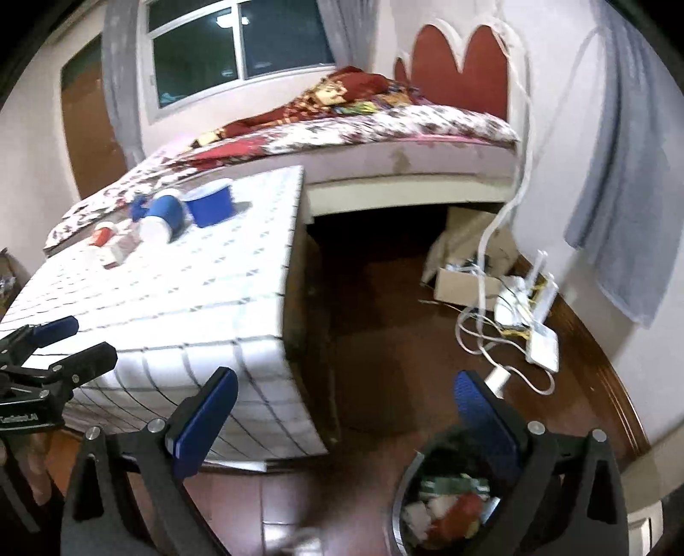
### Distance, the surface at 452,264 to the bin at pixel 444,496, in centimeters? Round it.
73 cm.

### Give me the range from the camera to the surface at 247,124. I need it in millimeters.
1295 mm.

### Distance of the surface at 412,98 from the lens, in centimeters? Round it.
111 cm.

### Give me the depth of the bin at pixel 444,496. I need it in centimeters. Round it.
33 cm.

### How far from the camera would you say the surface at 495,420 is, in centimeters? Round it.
7 cm.

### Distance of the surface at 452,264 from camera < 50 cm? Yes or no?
No.

